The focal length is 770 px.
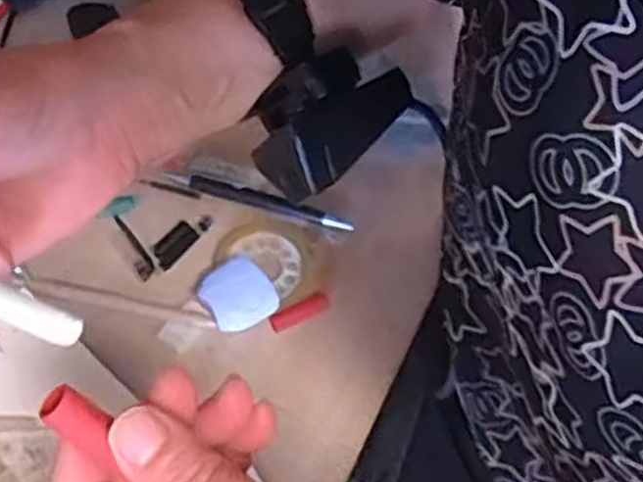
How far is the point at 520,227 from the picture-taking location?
9.00 inches

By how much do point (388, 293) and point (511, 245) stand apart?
259 millimetres

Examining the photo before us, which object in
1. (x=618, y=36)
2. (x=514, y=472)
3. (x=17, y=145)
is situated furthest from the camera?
(x=514, y=472)

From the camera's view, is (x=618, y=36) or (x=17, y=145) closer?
(x=618, y=36)

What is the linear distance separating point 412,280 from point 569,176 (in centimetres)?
29.7

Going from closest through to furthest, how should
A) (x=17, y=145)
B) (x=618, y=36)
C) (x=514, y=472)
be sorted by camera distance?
1. (x=618, y=36)
2. (x=17, y=145)
3. (x=514, y=472)

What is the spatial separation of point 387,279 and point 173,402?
0.274 metres

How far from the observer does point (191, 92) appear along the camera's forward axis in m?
0.280

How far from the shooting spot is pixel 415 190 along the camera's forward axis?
526mm

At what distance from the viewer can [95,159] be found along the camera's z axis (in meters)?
0.259

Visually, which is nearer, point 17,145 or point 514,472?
point 17,145

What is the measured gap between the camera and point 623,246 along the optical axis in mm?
204

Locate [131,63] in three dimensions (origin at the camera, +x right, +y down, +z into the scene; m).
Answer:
(-0.067, -0.062, 0.261)

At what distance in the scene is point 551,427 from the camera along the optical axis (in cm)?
26.2

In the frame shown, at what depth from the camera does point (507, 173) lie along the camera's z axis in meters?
0.226

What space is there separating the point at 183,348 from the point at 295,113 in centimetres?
21.7

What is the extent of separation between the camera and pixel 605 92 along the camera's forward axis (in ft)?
0.634

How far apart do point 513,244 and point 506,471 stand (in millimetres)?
148

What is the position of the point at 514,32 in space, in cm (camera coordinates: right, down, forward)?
(5.4, -5.9, 21.4)

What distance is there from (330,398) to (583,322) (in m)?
0.265

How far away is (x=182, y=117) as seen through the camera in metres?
0.283

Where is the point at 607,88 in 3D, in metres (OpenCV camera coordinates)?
(0.071, -0.038, 0.192)
